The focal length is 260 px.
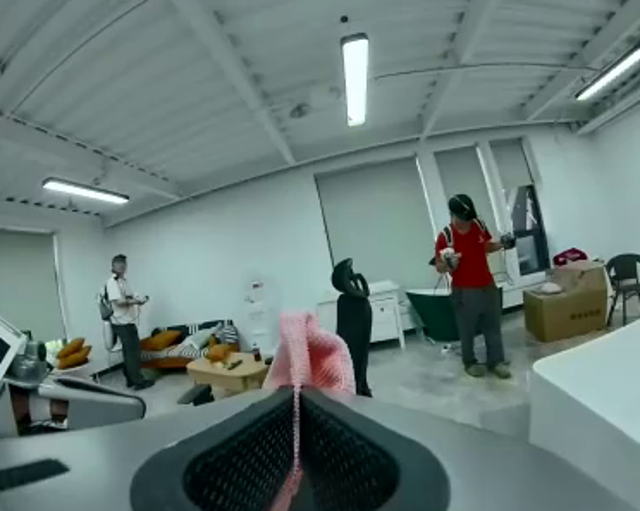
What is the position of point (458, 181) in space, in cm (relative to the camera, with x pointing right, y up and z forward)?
(208.0, 110.3, 360.8)

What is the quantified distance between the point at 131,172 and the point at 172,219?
48.86 inches

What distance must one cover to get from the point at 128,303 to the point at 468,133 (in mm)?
5341

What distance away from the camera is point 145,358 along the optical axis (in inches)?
126.25

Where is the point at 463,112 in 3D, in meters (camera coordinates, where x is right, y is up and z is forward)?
(2.089, 2.045, 3.252)

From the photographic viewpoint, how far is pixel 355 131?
342.9cm

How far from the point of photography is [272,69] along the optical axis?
194.7 cm

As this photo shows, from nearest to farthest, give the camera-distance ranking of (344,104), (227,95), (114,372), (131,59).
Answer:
(131,59), (227,95), (344,104), (114,372)

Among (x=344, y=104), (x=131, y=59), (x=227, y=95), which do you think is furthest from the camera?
(x=344, y=104)

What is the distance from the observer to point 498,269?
3477 mm

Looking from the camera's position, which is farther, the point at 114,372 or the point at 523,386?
the point at 114,372

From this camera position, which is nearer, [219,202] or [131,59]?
[131,59]

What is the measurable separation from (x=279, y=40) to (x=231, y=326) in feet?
11.73

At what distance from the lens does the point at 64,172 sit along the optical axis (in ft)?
6.97

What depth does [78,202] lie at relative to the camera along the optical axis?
10.224ft

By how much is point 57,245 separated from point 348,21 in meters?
4.96

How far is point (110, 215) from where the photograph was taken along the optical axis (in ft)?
12.68

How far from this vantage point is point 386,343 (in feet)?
10.86

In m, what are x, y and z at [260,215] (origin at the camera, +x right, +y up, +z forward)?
(-0.879, 0.593, 3.767)

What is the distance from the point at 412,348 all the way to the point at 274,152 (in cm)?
315.8

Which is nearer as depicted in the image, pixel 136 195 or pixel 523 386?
pixel 523 386

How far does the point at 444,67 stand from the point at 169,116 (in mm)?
2642

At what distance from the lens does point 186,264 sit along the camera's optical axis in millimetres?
3825
